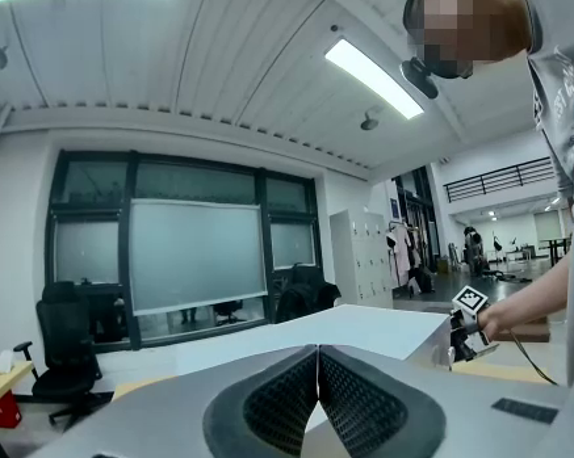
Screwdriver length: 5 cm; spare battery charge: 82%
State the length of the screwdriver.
5 cm

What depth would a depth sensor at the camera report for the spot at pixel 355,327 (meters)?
Roughly 0.3 m

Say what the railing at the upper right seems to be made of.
Dark metal

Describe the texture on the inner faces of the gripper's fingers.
A black, bumpy grid texture

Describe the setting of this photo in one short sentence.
It is an indoor workspace with tables, office chairs and lockers.

